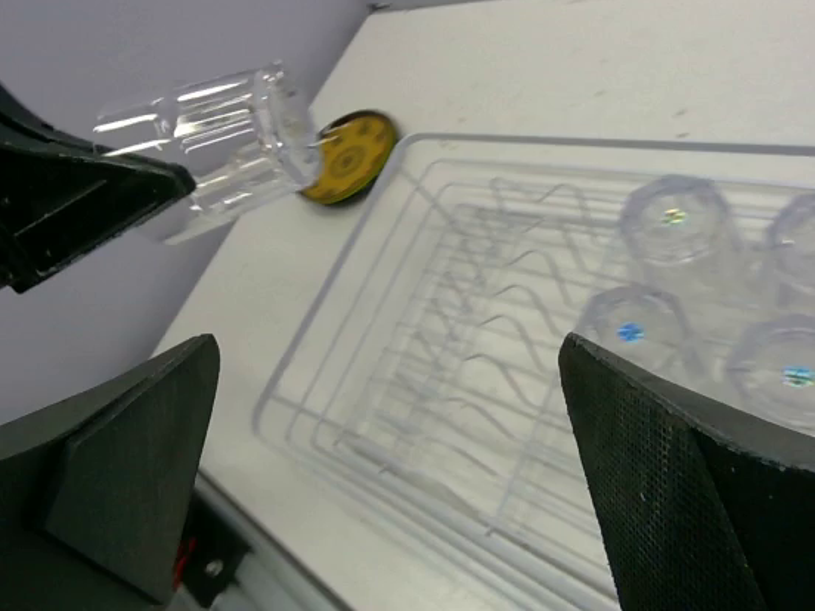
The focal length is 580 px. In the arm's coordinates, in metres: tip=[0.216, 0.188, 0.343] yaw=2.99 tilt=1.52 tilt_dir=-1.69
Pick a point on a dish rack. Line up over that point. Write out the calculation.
Dish rack: pixel (415, 390)
Where the gripper would land: (663, 548)
Offset right in the image ≈ -0.179 m
Offset up in the image ≈ 0.152 m
Image right, in the arm's axes = (cos(yaw), sin(yaw)) = (cos(2.99), sin(2.99)) = (-0.989, 0.151)
Image up, in the arm's axes = (-sin(yaw), cos(yaw)) = (-0.151, -0.989)
Move = offset right · image right + offset up · image up = -0.179 · (-0.989, 0.151) + 0.152 · (-0.151, -0.989) = (0.154, -0.177) m
Goal = tip + move = (0.216, 0.188) + (0.154, -0.177) = (0.370, 0.011) m
Length of the move = √(0.154² + (-0.177)²) = 0.235 m
Lined up before moving (within 0.02 m)? 0.235 ≥ 0.02, so no
